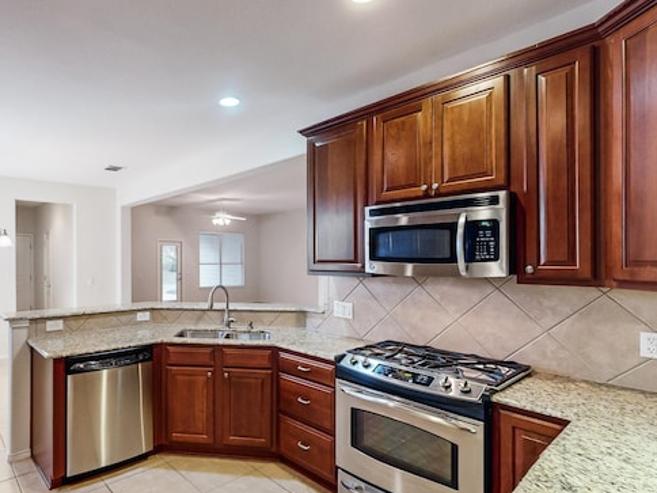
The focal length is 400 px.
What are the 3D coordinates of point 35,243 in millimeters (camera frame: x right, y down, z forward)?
(-5649, -51, 7349)

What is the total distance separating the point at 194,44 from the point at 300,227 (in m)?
6.93

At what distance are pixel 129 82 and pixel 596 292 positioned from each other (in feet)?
9.84

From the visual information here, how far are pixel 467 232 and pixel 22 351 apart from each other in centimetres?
313

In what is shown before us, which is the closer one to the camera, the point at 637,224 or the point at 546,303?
the point at 637,224

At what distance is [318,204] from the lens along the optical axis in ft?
9.26

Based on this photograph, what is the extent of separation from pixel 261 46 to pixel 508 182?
4.90ft

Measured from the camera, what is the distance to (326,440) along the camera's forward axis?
247 centimetres

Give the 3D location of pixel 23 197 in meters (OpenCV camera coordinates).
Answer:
(-4.45, -0.71, 5.56)

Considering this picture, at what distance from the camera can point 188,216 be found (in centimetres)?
857

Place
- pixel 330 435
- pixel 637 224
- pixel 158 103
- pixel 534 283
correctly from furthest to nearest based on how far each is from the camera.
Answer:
pixel 158 103
pixel 330 435
pixel 534 283
pixel 637 224

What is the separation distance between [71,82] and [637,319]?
138 inches

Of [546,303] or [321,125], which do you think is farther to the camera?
[321,125]

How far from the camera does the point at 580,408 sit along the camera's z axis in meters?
1.68

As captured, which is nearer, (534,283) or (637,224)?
(637,224)

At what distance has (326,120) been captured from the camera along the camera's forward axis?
2.95 meters

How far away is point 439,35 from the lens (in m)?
2.24

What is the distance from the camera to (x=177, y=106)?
308cm

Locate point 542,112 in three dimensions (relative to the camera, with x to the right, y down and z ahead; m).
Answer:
(0.95, -0.60, 1.90)

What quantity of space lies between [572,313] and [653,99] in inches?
40.4

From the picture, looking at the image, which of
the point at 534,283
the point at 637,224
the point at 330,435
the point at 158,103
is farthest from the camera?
the point at 158,103

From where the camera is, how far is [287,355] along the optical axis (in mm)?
2725

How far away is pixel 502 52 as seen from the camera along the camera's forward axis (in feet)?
7.57
